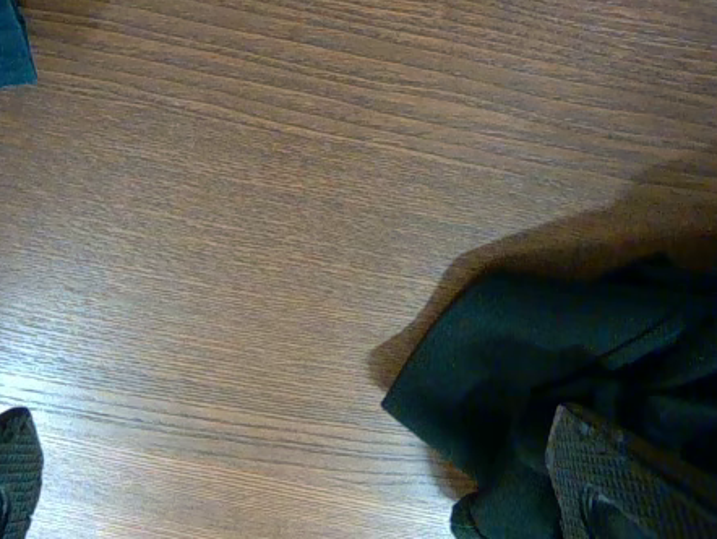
> How far does the hand need to go straight ahead to be even with the cloth at x=670, y=346 (centimetres)? A rough figure will do. Just the number.
9
> How far to the left or right of where the gripper is pointing is the cloth at x=670, y=346 (centimetres)? A rough figure will do.
14 to the right
